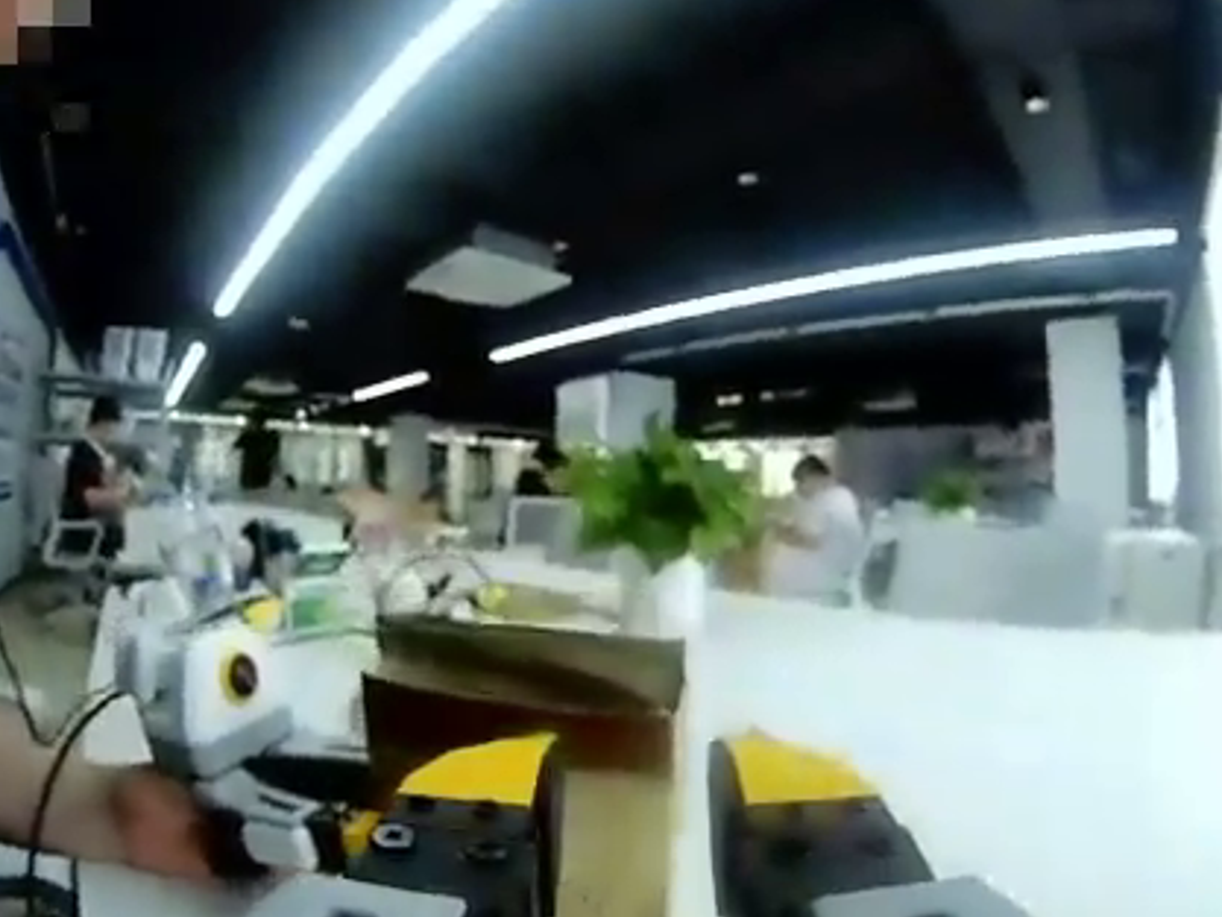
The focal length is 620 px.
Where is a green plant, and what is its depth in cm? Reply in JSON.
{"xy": [666, 502], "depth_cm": 97.1}
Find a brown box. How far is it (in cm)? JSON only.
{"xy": [449, 681], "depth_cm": 21.5}
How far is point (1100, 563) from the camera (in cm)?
96.8
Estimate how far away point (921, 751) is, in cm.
46.8
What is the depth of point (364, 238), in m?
3.84
